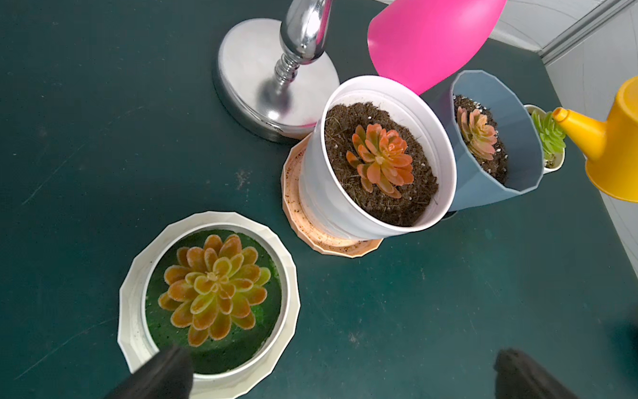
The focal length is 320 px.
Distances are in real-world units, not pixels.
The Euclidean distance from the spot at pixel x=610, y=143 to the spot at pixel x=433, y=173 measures 247 mm.
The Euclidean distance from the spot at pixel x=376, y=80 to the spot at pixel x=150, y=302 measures 226 mm.
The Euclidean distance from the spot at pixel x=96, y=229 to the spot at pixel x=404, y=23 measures 290 mm.
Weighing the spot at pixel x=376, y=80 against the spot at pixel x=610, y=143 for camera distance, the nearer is the spot at pixel x=376, y=80.
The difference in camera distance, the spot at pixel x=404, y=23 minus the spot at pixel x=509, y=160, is -108 mm.
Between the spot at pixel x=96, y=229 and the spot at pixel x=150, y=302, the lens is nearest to the spot at pixel x=150, y=302.
